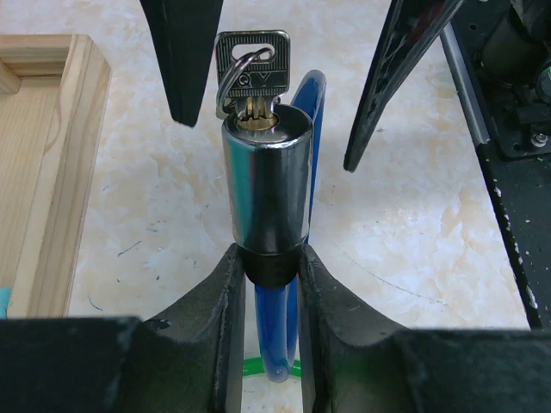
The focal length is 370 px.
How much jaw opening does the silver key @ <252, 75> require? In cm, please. ~1.7cm
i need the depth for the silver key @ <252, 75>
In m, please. ~0.091m
